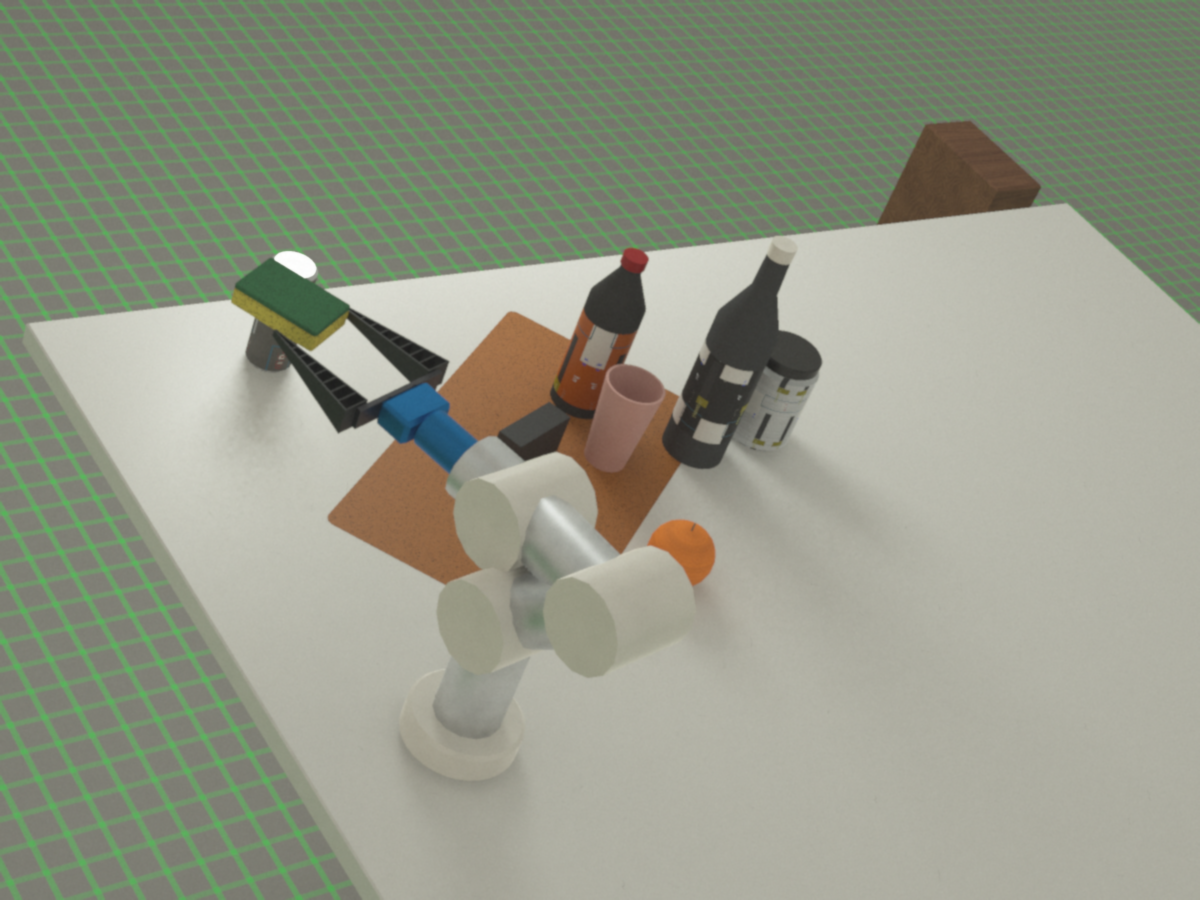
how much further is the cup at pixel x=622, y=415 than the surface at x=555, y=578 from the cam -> 0.52 metres
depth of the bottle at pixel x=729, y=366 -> 2.39 metres
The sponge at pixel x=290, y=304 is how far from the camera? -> 2.03 metres
